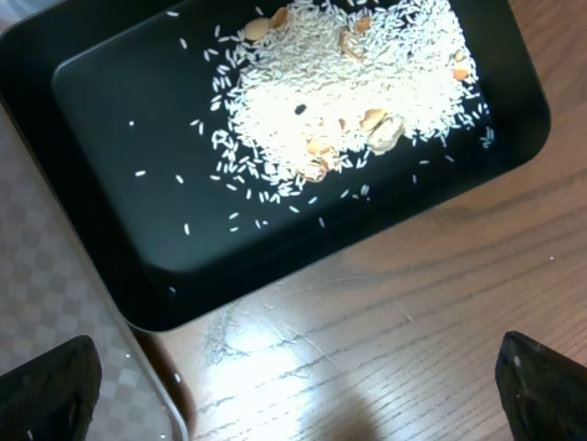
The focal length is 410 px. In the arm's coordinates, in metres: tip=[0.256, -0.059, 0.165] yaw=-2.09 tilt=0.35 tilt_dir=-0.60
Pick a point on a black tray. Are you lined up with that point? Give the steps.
Black tray: at (87, 45)
Going straight down, the gripper lands at: (283, 254)
Gap right in the picture ≈ -0.122 m
Gap up in the picture ≈ 0.132 m
Picture right, in the arm's axes = (cos(yaw), sin(yaw)) = (cos(-2.09), sin(-2.09)) = (-0.496, -0.868)
Picture up, in the arm's axes = (-sin(yaw), cos(yaw)) = (0.868, -0.496)
Move = gap right × picture right + gap up × picture up = -0.122 × (-0.496, -0.868) + 0.132 × (0.868, -0.496) = (0.175, 0.040) m
Target = tip + move = (0.256, -0.059) + (0.175, 0.040) = (0.431, -0.019) m
Distance to move = √(0.175² + 0.040²) = 0.180 m
Lined up (within 0.02 m)? 0.180 ≥ 0.02, so no
